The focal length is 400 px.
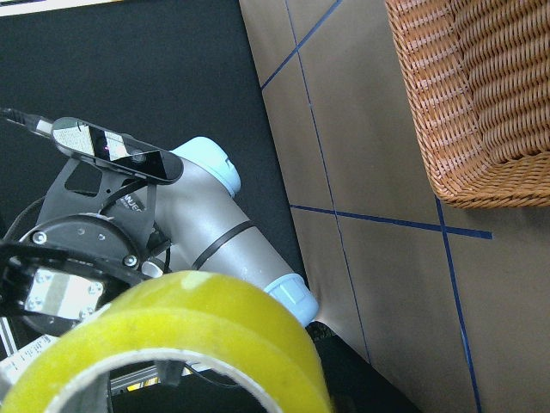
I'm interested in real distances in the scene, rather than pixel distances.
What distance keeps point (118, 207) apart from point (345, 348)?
96.8cm

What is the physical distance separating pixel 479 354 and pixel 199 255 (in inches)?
17.82

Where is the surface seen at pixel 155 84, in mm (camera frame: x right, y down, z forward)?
(-384, -383, 1262)

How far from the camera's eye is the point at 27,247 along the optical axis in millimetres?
232

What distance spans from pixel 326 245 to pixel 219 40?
29.53 inches

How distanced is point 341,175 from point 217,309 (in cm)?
78.7

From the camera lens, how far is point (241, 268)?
15.14 inches

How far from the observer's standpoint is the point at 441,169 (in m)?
0.462

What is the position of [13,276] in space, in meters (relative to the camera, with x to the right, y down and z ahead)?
(-0.156, 0.042, 0.235)

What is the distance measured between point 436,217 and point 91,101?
1085mm

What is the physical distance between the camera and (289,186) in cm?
129.6

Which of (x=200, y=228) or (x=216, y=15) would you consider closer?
(x=200, y=228)

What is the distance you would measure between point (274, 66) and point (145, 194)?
89.9cm

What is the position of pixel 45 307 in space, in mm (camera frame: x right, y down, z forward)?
(-138, 61, 238)

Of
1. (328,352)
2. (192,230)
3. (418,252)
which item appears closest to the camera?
(192,230)

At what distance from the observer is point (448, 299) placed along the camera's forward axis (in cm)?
61.6

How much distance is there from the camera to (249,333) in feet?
0.362

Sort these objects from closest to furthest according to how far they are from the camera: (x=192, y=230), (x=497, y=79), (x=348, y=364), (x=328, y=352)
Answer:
1. (x=192, y=230)
2. (x=497, y=79)
3. (x=348, y=364)
4. (x=328, y=352)

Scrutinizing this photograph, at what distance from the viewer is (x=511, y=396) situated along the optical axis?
1.751 feet

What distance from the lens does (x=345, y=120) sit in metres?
0.790

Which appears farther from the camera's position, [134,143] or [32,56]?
[32,56]

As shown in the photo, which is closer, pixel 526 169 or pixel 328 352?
pixel 526 169

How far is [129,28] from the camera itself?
48.56 inches
